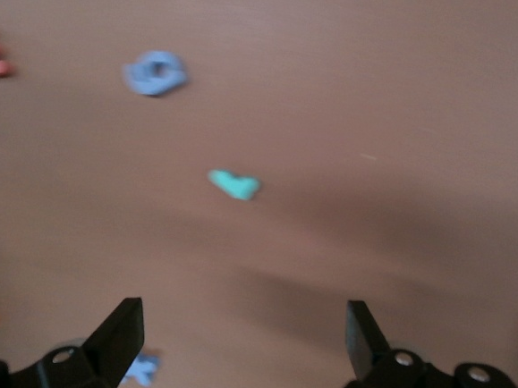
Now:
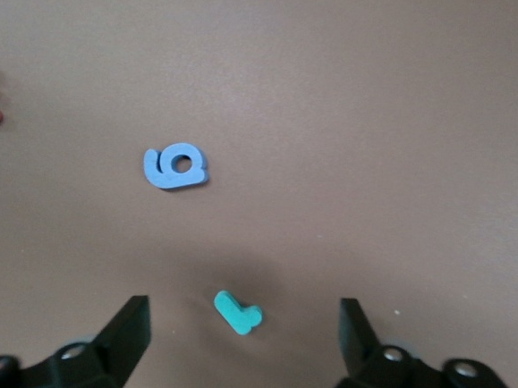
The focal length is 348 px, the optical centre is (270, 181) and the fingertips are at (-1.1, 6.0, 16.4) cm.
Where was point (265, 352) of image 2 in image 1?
[267, 213]
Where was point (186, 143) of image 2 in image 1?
[159, 52]
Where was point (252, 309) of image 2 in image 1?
[249, 178]
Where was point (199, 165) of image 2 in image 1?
[177, 68]
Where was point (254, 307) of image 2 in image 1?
[251, 177]
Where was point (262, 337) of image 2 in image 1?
[262, 201]
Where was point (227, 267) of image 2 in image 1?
[217, 148]
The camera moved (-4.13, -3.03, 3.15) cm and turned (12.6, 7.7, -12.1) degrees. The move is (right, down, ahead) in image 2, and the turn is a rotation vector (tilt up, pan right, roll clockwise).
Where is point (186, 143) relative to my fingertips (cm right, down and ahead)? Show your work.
Same point in image 1: (159, 52)
Lens distortion: small
Corrected for the turn = (159, 52) rotated by (-12.6, -7.7, 12.1) degrees = (136, 105)
Shift in x = 136 - 186 = -50 px
Pixels from centre = 136 - 270 = -134 px
Depth = (focal length * move right - pixels from centre * move ahead) / shift = (348 * (-4.13) - (-134) * 3.15) / (-50) = (-1437.24 - (-422.1)) / (-50) = -1015.14 / (-50) = 20.3 cm
Right of the camera = (x - centre x) * depth / focal length = (186 - 270) * 20.3 / 348 = -4.9 cm
Down from the camera = (y - centre y) * depth / focal length = (143 - 181) * 20.3 / 348 = -2.2 cm
Offset = (right, down, depth) - fingertips = (-4.9, -2.2, 20.3) - (-1.1, 6.0, 16.4) = (-3.8, -8.2, 3.9) cm
Would the fingertips close on that exact spot? no
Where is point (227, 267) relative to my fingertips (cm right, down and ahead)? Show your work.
Same point in image 1: (217, 148)
Lens distortion: small
Corrected for the turn = (217, 148) rotated by (-12.6, -7.7, 12.1) degrees = (168, 209)
Shift in x = 168 - 227 = -59 px
Pixels from centre = 168 - 270 = -102 px
Depth = (focal length * move right - pixels from centre * move ahead) / shift = (348 * (-4.13) - (-102) * 3.15) / (-59) = (-1437.24 - (-321.3)) / (-59) = -1115.94 / (-59) = 18.9 cm
Right of the camera = (x - centre x) * depth / focal length = (227 - 270) * 18.9 / 348 = -2.3 cm
Down from the camera = (y - centre y) * depth / focal length = (267 - 181) * 18.9 / 348 = 4.7 cm
Offset = (right, down, depth) - fingertips = (-2.3, 4.7, 18.9) - (-1.1, 6.0, 16.4) = (-1.2, -1.3, 2.5) cm
Would the fingertips close on that exact spot? no
